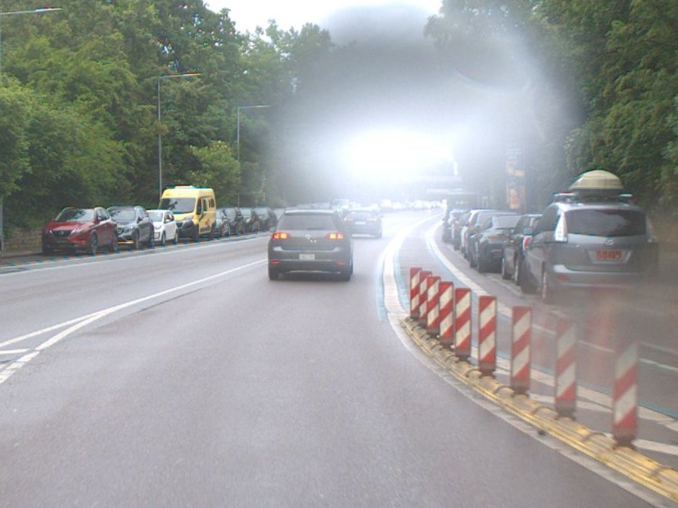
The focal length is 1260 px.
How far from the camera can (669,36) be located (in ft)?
139

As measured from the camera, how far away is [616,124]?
41.6 meters

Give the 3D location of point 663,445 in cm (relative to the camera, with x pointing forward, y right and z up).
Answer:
(796, 201, -113)

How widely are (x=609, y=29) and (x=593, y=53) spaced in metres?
7.11

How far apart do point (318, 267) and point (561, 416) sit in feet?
55.1

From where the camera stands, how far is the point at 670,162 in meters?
39.0

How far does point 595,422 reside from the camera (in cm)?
778

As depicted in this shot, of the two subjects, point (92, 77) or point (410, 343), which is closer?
point (410, 343)

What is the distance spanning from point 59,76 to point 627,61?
24562mm

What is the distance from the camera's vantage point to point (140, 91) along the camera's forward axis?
61435 mm

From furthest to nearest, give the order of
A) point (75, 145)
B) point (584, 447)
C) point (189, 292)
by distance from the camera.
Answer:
point (75, 145) → point (189, 292) → point (584, 447)

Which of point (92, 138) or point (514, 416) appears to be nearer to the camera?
point (514, 416)

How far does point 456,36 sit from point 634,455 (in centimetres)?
5826

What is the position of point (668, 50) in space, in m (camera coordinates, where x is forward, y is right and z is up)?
(43.21, 11.19, 6.62)

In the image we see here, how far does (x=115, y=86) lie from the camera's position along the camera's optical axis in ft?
188

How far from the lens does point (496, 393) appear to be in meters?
9.91

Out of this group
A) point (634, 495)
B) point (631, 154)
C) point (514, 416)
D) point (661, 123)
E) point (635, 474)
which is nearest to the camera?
point (635, 474)

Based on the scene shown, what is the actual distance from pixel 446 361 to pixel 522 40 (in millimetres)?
53219

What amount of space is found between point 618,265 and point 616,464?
1243 centimetres

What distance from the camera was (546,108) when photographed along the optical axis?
77082mm

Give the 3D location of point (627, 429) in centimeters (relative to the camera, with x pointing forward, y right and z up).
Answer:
(747, 167, -97)

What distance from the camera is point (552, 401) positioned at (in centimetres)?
888

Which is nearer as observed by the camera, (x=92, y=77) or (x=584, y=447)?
(x=584, y=447)
